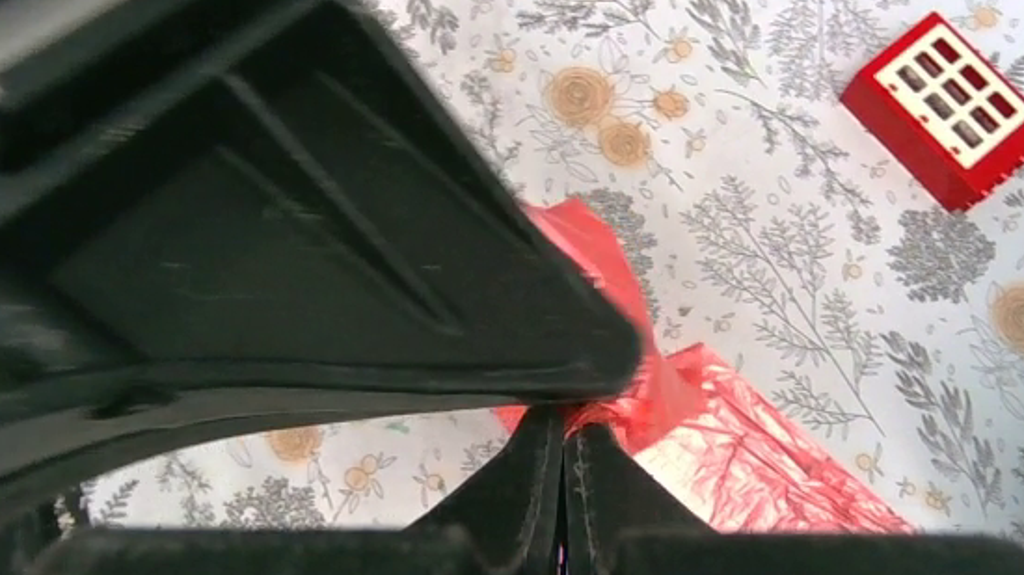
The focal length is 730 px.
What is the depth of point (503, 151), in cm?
43.4
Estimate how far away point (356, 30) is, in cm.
10.9
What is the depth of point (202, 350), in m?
0.10
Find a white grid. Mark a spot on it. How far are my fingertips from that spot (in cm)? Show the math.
Where the fingertips would meet: at (565, 405), depth ≈ 14.9 cm
White grid: at (941, 127), depth ≈ 40.4 cm
Ahead = object depth − fingertip depth = 40.4 − 14.9 = 25.5 cm
Right of the fingertips ≈ 20.6 cm
Down from the fingertips ≈ -12.1 cm
Distance = √(ahead² + right² + down²) = √(25.5² + 20.6² + (-12.1)²) = 34.9 cm
